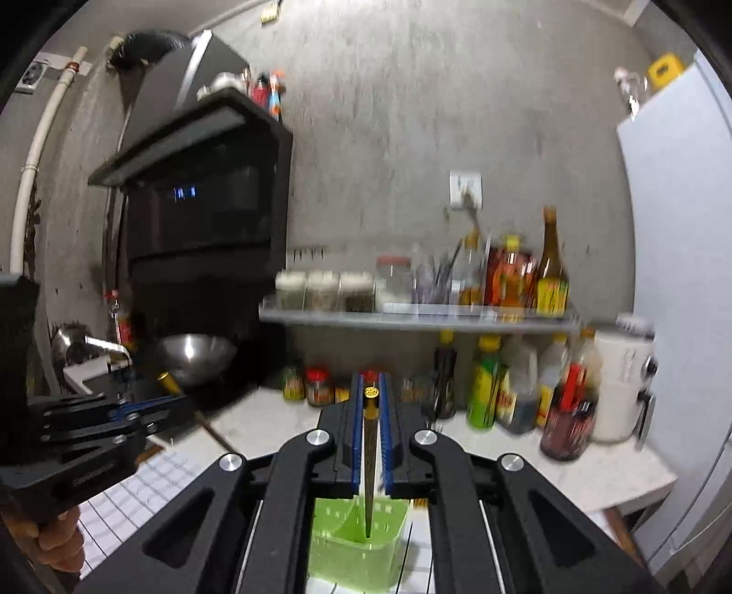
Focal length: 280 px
Query: I'd like the distance from the camera to the green basket at (x=357, y=553).
Result: Roughly 215 mm
Query: 300 mm: is the spot at (x=188, y=161) farther than that from the camera?
Result: Yes
Query: Who's closer to the camera, the spot at (x=586, y=342) or the spot at (x=191, y=219)?
Result: The spot at (x=586, y=342)
Query: How far into the scene is the spot at (x=274, y=251), counting from the camera?
Result: Roughly 769 mm
